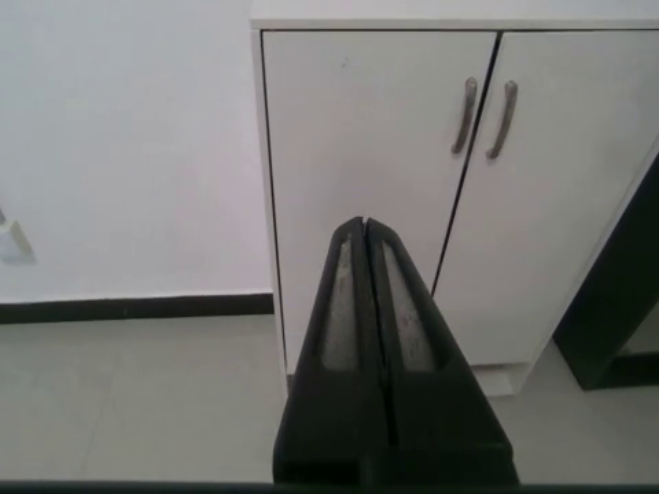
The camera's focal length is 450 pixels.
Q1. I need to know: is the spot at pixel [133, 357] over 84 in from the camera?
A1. No.

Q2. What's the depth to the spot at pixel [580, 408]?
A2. 41.8 in or so.

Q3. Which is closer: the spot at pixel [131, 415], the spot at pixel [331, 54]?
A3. the spot at pixel [331, 54]

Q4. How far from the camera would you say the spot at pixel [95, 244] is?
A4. I'd estimate 40.0 in.

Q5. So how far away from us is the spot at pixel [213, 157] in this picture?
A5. Somewhere near 35.0 in.

